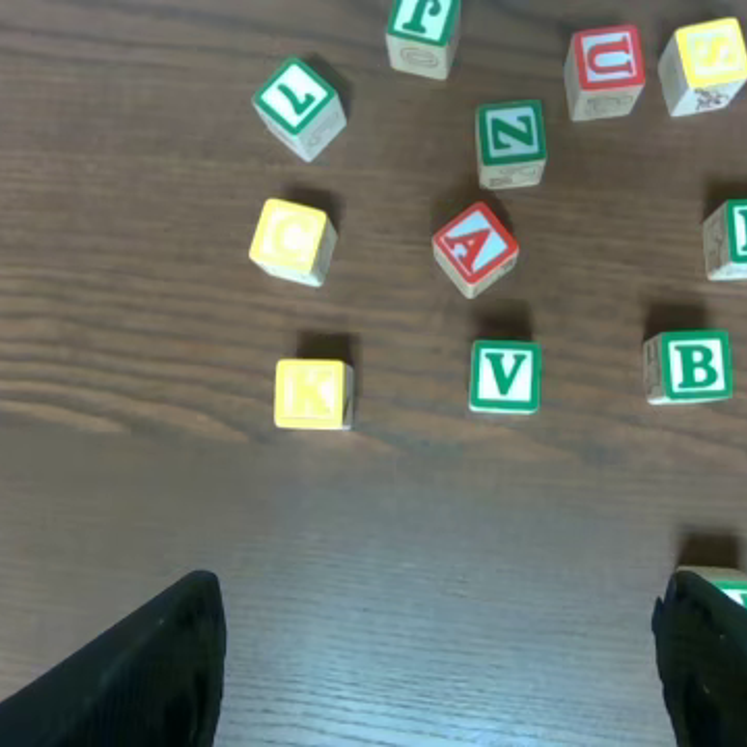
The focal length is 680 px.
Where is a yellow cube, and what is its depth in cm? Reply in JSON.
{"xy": [312, 395], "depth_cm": 29.9}
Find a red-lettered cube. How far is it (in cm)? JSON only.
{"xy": [478, 250], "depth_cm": 30.3}
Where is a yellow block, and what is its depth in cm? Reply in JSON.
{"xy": [712, 50], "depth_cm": 30.8}
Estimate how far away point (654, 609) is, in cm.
31.4
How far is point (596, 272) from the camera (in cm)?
33.1
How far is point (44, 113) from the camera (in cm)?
35.1
